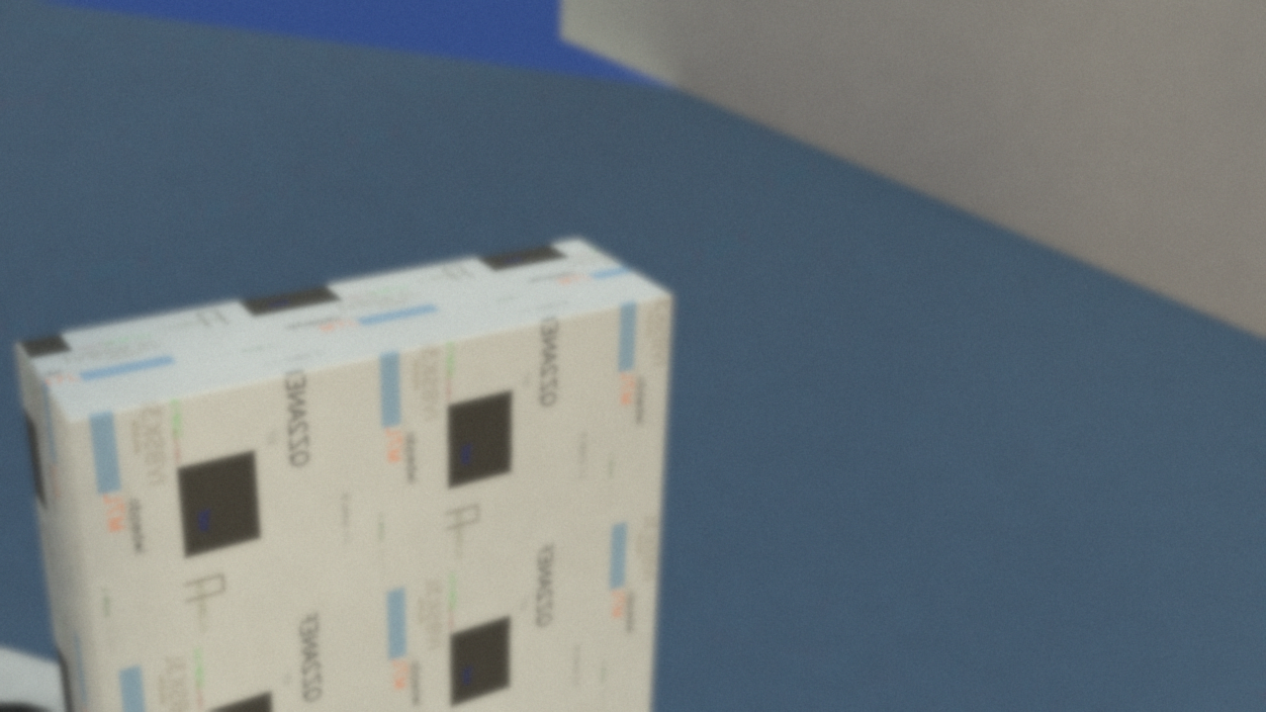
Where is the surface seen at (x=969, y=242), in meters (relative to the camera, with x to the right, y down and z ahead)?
(0.812, -0.273, 3.759)

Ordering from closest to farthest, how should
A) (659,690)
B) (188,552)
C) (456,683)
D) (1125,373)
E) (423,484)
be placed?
(188,552), (423,484), (456,683), (659,690), (1125,373)

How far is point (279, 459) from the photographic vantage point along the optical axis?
0.449 metres

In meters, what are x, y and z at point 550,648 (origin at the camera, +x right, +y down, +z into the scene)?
(-0.028, 0.100, 0.536)

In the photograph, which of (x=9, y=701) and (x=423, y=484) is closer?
(x=423, y=484)

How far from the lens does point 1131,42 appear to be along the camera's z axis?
3.437m

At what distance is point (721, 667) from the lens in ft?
7.024

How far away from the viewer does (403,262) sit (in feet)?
11.451

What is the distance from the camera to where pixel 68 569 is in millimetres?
452

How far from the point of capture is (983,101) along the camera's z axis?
12.647 feet

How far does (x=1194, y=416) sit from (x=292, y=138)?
2535 millimetres

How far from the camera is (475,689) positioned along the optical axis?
0.524 metres

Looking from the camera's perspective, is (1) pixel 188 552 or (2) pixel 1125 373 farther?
(2) pixel 1125 373

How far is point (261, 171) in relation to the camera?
404.2 cm

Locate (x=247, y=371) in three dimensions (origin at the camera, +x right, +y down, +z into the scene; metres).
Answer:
(-0.109, 0.004, 0.441)

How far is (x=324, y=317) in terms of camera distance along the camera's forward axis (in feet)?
1.569

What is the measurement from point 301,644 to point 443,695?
0.061 metres

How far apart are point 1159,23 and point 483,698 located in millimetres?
3187

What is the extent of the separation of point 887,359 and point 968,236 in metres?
0.810

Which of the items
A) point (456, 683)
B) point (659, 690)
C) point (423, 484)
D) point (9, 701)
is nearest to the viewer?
point (423, 484)

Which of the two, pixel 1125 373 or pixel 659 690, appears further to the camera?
pixel 1125 373

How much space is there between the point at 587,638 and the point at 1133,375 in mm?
2737

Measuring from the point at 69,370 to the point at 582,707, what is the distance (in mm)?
219
